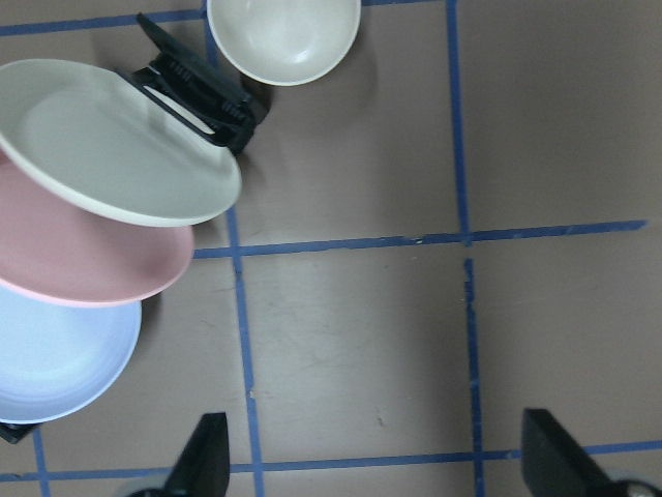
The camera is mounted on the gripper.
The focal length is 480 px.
Q1. The plate near [84, 134] relative to the end effector axis, up/down, as seen from the wrist camera (cm)? No need to be exact.
A1. Up by 13 centimeters.

Q2. If you want to line up with the plate near [84, 134], is it a left or a right move?
A2. Left.

Q3. How far is the plate near [84, 134] from me, looking through this camera (cm)? No need to be exact.
A3. 39 centimeters.

